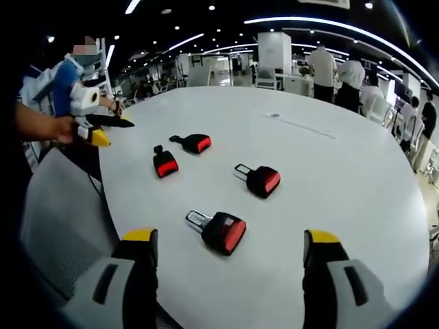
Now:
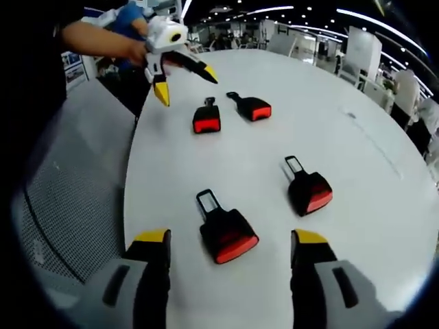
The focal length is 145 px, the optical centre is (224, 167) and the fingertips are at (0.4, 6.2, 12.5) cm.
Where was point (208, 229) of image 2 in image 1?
[206, 231]
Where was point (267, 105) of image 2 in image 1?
[206, 136]
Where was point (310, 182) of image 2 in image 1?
[259, 174]
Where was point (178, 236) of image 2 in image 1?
[186, 252]
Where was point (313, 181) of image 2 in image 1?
[261, 173]
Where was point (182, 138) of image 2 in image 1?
[151, 184]
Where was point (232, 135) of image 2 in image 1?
[189, 168]
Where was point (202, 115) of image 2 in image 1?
[161, 161]
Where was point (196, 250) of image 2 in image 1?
[205, 254]
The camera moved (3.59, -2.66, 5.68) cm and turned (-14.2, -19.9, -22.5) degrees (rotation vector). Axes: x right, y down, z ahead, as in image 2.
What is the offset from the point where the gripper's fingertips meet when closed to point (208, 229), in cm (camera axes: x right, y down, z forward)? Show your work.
Match in image 1: (206, 231)
Lens distortion: small
Corrected for the turn = (206, 231) rotated by (14.2, 19.9, 22.5) degrees = (240, 191)
Parallax in y = 191 - 229 = -38 px
Pixels from centre = 191 - 167 = 24 px
Depth = (focal length * move down - pixels from centre * move ahead) / parallax = (145 * (-2.66) - 24 * 5.68) / (-38) = (-385.7 - 136.32) / (-38) = -522.02 / (-38) = 13.7 cm
Right of the camera: about -1.6 cm
Down from the camera: about 6.2 cm
Offset = (right, down, depth) - fingertips = (-1.6, 6.2, 13.7) - (0.4, 6.2, 12.5) = (-2.0, 0.0, 1.2) cm
Between the fingers? maybe
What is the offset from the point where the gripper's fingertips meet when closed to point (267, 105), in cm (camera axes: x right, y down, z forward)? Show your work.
Match in image 1: (206, 136)
Lens distortion: too large to triangulate
Depth by eye: about 26.1 cm
Right of the camera: about 8.6 cm
Down from the camera: about -12.3 cm
Offset = (right, down, depth) - fingertips = (8.6, -12.3, 26.1) - (0.4, 6.2, 12.5) = (8.2, -18.5, 13.6) cm
Between the fingers? no
